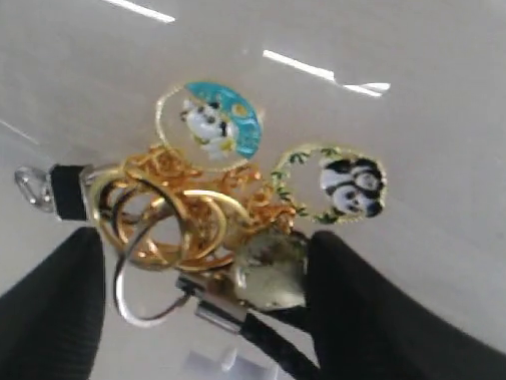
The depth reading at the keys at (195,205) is 123 mm.
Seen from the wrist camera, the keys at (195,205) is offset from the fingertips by 4 mm to the left.
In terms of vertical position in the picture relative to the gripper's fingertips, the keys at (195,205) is further up.
